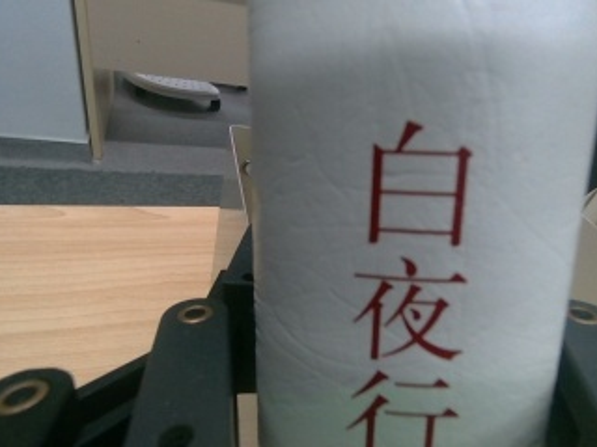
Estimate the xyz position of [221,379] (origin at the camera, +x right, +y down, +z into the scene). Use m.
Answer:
(-0.011, 0.023, 0.061)

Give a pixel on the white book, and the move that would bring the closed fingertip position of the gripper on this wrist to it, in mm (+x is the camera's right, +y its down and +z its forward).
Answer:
(428, 215), offset (1, -9, -63)

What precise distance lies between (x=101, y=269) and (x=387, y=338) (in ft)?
1.023

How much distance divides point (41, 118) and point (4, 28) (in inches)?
9.71

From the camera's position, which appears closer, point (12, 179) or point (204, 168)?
point (12, 179)

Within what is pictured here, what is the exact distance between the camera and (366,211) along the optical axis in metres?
0.051

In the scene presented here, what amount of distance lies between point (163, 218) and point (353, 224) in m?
0.355

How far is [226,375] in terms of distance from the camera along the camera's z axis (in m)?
0.062

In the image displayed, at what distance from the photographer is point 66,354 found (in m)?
0.263

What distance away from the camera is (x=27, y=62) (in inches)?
45.21

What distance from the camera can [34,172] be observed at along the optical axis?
1.213 metres

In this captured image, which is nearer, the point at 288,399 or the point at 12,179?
the point at 288,399

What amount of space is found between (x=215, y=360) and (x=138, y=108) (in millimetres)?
1778

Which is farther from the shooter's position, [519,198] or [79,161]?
[79,161]

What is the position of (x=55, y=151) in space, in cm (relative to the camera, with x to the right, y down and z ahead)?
(-76.6, -22.7, 131.2)

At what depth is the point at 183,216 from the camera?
0.390 meters

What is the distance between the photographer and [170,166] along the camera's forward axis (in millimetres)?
1402

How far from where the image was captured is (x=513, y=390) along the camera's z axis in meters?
0.059
